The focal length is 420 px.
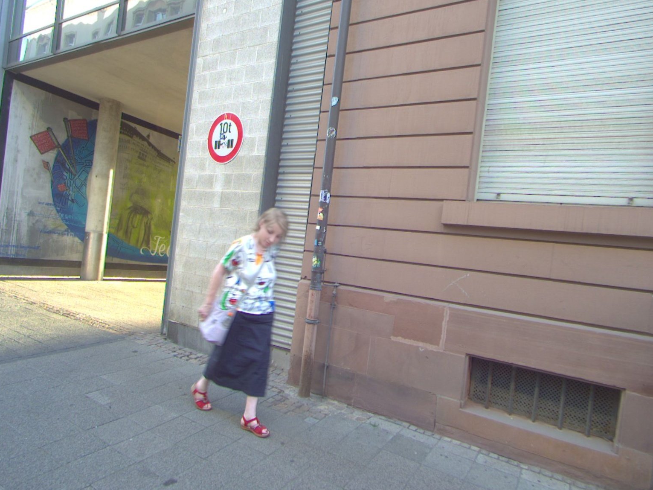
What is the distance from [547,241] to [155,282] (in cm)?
1080

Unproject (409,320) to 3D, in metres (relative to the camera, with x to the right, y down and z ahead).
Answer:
(0.71, 0.62, 3.59)

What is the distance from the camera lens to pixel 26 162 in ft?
30.6

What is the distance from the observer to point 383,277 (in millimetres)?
3798

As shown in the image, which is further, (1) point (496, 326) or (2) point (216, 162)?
(2) point (216, 162)

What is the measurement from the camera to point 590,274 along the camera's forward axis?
9.78ft

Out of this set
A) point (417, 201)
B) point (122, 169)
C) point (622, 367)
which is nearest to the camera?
point (622, 367)

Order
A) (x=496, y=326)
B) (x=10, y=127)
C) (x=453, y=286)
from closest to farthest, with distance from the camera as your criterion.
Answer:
(x=496, y=326), (x=453, y=286), (x=10, y=127)

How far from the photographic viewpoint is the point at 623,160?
10.3ft

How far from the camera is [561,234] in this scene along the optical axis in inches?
121

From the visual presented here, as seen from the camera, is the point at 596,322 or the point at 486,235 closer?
the point at 596,322

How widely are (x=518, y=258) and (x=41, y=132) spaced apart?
10406 millimetres

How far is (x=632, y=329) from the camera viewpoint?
2.83 meters

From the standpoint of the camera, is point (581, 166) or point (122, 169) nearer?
point (581, 166)

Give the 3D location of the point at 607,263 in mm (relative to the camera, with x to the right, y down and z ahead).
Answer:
(1959, 124, 2942)

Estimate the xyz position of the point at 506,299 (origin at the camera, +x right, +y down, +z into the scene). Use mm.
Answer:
(1394, 411, 3256)

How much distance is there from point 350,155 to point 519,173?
150 cm

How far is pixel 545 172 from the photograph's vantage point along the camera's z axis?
3423 millimetres

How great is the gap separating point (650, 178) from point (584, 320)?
1.10 m

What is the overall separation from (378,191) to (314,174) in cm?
83

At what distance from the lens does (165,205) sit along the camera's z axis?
40.9ft

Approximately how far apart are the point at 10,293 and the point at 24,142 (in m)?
3.71

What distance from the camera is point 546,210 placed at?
3111 mm
